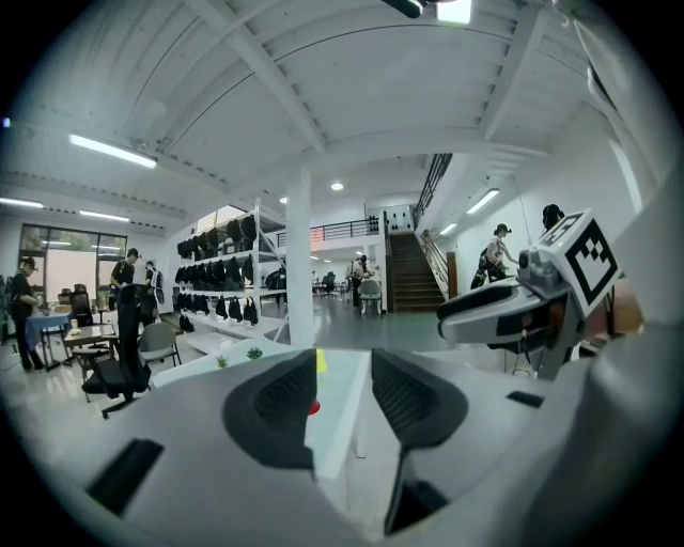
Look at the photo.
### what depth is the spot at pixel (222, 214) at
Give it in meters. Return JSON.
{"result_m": 5.13}

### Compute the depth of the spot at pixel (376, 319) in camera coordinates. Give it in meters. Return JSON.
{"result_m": 3.22}

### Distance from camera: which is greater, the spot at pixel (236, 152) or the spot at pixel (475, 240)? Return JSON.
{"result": "spot at pixel (475, 240)"}

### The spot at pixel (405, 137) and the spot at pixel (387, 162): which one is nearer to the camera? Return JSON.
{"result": "spot at pixel (405, 137)"}

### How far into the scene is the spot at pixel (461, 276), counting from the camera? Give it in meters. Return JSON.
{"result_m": 4.31}

